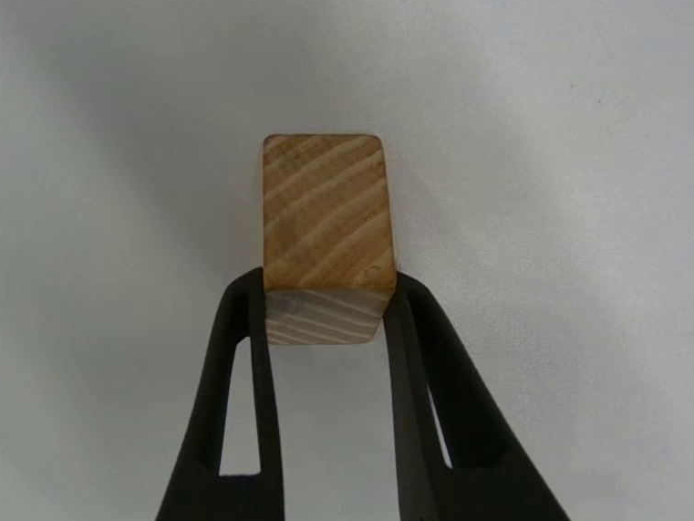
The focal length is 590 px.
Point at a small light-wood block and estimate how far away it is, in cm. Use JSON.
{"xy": [329, 265], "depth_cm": 10.5}
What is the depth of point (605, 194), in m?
0.131
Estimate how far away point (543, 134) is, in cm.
12.5
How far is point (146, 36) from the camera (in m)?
0.113
